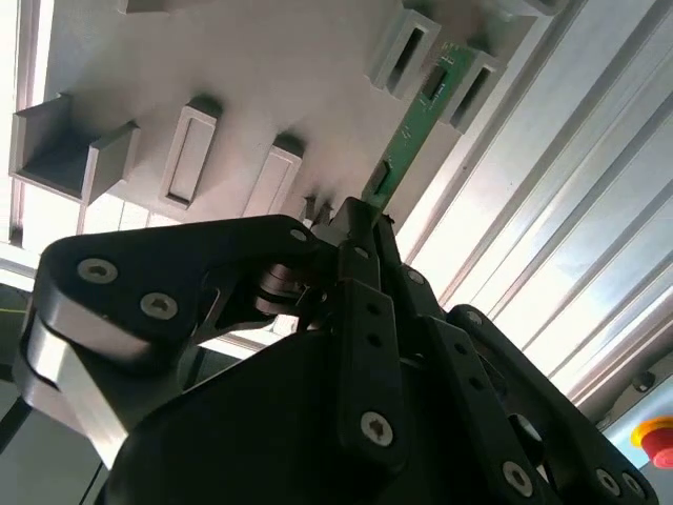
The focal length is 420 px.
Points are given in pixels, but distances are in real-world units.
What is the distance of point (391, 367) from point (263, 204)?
0.170 meters

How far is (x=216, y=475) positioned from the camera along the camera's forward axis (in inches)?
2.21

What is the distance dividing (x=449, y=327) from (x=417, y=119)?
0.086m

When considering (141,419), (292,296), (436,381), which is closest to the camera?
(141,419)

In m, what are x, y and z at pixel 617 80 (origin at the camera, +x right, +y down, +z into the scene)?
(0.147, -0.088, 0.215)

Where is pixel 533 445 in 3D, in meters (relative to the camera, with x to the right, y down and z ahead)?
(0.044, 0.044, 0.092)

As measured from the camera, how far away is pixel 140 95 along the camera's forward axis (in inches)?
8.40

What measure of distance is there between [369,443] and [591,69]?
0.231 meters

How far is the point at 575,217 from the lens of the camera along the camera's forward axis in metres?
0.256

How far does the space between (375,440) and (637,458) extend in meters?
0.371

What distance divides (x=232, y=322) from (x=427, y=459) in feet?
0.190

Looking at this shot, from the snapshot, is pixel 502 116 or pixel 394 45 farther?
pixel 502 116

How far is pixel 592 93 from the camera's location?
218mm

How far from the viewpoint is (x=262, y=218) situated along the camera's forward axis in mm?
115

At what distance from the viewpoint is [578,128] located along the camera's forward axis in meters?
0.228

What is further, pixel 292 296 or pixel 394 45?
pixel 394 45

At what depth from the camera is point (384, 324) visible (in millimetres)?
91

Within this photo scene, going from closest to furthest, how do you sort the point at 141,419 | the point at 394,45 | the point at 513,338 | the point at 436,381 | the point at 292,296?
the point at 141,419, the point at 436,381, the point at 292,296, the point at 394,45, the point at 513,338

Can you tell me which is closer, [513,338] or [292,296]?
[292,296]

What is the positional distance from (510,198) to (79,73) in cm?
24.6

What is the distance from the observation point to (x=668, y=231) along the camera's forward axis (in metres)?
0.261

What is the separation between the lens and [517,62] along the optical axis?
0.210 metres

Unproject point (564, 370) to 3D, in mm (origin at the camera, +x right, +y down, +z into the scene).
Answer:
(182, 97, 328)
